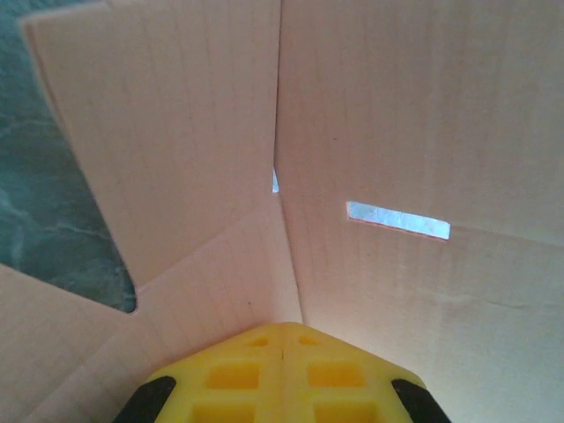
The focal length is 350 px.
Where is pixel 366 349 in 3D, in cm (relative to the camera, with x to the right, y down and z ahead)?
(2.6, 4.0, 10.0)

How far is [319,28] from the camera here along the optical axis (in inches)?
2.46

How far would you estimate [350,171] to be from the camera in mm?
74

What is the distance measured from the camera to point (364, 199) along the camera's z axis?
0.075 metres

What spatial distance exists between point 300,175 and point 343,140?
14 millimetres

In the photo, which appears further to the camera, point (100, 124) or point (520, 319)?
point (520, 319)

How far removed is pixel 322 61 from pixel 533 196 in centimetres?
4.4

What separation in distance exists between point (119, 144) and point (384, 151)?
4.8cm

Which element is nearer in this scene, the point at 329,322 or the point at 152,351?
the point at 152,351

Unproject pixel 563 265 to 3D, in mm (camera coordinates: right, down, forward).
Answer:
(52, 10, 63)

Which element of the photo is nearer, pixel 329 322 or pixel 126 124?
pixel 126 124

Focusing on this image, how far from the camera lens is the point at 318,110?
7.0cm

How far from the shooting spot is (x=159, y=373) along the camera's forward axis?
0.065 metres

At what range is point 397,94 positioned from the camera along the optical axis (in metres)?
0.062

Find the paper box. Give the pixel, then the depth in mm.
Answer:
[397, 114], 63 mm

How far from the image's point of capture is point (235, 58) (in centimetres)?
6.2

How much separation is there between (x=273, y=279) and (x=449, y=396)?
5.8 cm

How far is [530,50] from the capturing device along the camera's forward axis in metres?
0.051
